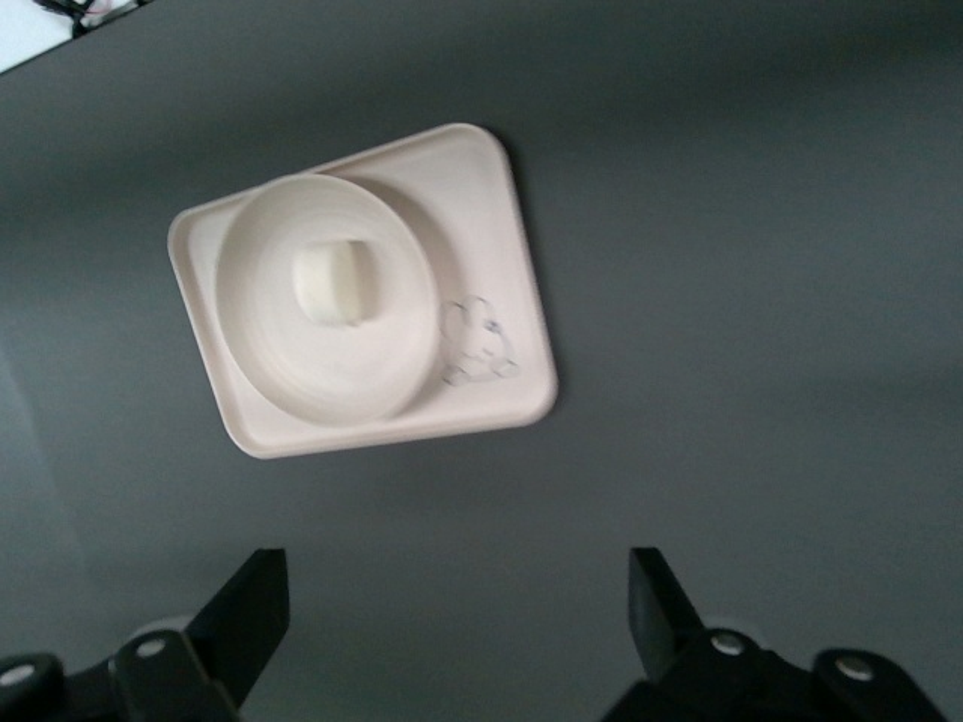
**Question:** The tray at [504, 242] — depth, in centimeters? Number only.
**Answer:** 41.2

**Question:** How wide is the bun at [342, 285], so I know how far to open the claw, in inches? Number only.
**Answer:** 1.9

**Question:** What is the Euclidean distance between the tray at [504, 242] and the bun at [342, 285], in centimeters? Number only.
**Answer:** 12.4

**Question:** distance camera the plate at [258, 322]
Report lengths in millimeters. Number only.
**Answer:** 481

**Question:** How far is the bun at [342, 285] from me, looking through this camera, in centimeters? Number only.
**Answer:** 43.2

